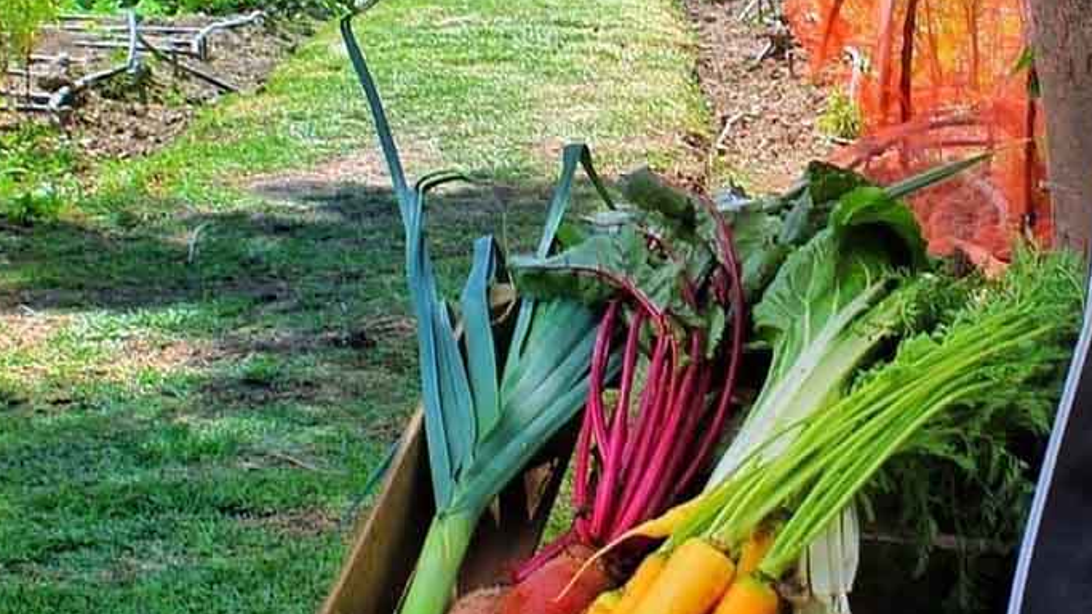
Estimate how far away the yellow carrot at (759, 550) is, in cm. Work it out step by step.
Edges: (769, 524), (740, 575)
Real size ≈ 7.1 cm
Size in the image = √((769 − 740)² + (575 − 524)²) = 59 px
Focal length ≈ 2060 px
Distance from the camera = focal length × real size ÷ size in the image = 2060 × 7.1 ÷ 59 = 247.9 cm
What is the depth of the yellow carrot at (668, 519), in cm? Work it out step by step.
Edges: (624, 537), (703, 496)
Real size ≈ 10.8 cm
Size in the image = √((703 − 624)² + (537 − 496)²) = 89 px
Distance from the camera = focal length × real size ÷ size in the image = 2060 × 10.8 ÷ 89 = 250.0 cm
